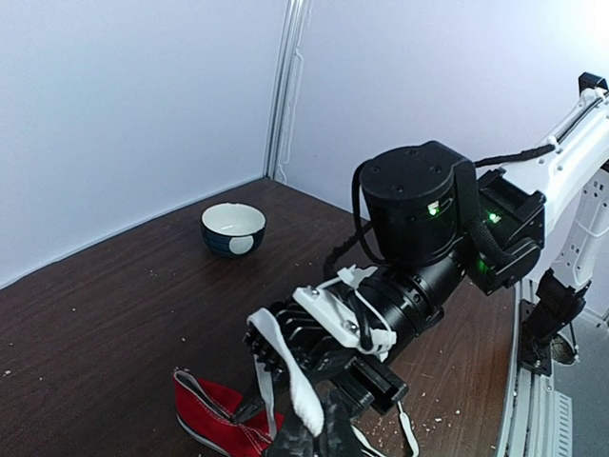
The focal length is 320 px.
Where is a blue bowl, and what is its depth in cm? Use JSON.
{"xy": [235, 218], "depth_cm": 56.8}
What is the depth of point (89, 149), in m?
0.44
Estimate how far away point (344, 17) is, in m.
0.66
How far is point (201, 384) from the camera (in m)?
0.28
